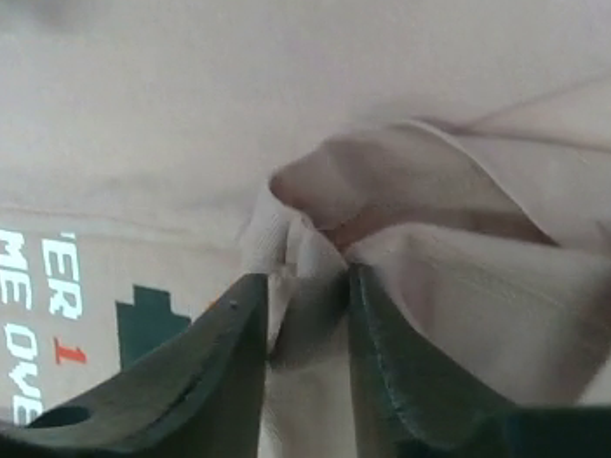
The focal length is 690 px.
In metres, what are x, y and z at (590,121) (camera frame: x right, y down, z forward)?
(0.066, -0.025, 0.154)

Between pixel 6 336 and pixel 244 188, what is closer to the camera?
pixel 244 188

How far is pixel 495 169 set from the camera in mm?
158

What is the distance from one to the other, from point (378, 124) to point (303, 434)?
7.7cm

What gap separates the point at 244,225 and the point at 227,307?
74 mm

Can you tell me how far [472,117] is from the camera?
16.4cm

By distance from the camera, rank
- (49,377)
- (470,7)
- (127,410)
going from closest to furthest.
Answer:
(127,410), (470,7), (49,377)

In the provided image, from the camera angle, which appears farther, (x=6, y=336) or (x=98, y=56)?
(x=6, y=336)

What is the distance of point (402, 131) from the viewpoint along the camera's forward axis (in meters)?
0.17

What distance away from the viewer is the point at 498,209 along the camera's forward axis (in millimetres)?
162

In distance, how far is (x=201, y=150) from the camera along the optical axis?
7.63 inches

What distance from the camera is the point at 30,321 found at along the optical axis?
234mm

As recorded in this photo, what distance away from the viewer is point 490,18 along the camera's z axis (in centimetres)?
15.7

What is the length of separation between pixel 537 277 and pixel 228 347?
3.05 inches

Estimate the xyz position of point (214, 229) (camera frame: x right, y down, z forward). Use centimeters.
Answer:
(-2.6, 0.0, 19.8)

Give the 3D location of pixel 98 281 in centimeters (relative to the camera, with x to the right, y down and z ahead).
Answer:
(-6.5, 1.6, 21.9)

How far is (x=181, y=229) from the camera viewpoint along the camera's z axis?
0.664 ft

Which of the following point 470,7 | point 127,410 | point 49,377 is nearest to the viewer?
point 127,410

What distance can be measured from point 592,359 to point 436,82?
0.07 meters

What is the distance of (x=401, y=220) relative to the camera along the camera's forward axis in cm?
17.1

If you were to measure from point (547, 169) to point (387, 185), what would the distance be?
3.8 centimetres

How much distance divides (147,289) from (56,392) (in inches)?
2.24

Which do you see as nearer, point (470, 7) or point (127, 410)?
point (127, 410)
